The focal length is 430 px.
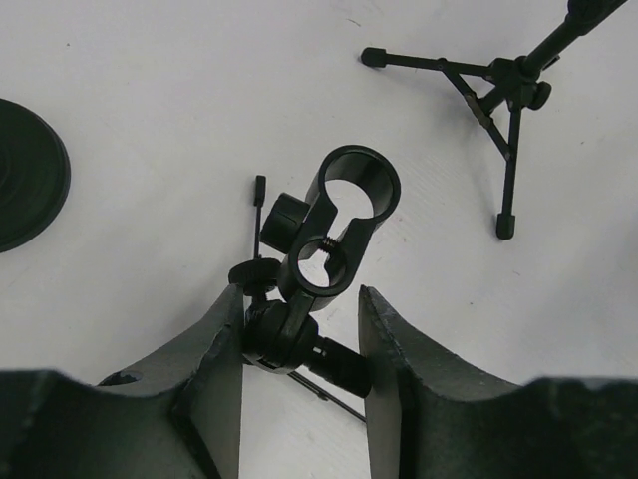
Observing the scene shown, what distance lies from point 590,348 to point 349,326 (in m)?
0.21

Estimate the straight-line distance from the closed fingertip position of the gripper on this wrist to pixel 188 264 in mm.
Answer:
180

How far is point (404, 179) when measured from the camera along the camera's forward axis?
1.177ft

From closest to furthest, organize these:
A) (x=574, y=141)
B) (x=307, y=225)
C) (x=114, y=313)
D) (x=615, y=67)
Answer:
(x=307, y=225), (x=114, y=313), (x=574, y=141), (x=615, y=67)

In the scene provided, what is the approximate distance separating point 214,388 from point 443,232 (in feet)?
1.01

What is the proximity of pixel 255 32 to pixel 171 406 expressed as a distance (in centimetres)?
36.7

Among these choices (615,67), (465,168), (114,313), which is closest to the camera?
(114,313)

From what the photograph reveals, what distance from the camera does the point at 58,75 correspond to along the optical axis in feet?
1.04

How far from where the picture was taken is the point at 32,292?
0.915 ft

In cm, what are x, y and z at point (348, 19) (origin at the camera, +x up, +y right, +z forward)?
(19.5, 2.6, 38.5)

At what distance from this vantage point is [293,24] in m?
0.37

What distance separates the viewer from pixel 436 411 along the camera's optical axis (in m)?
0.05

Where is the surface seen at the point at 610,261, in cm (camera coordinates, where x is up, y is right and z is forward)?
(-2.0, 26.1, 38.4)

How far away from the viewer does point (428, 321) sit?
0.33 m

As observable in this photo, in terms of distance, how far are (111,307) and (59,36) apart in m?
0.21

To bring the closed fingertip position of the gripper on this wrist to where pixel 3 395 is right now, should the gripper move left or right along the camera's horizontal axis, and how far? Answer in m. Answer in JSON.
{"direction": "left", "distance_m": 0.022}

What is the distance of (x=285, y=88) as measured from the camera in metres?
0.35

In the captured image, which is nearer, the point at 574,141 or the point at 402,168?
the point at 402,168

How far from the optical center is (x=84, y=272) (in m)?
0.29

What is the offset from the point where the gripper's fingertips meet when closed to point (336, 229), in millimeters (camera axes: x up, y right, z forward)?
(28, 16, 187)

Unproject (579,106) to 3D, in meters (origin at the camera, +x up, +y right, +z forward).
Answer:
(0.129, 0.254, 0.420)

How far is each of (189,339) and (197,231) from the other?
0.23m

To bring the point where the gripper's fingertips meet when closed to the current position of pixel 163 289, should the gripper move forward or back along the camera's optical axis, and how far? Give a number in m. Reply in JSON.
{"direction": "forward", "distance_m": 0.148}

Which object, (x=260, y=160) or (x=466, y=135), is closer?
(x=260, y=160)

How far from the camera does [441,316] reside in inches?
13.26

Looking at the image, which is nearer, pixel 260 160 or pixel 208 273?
pixel 208 273

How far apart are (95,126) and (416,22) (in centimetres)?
29.2
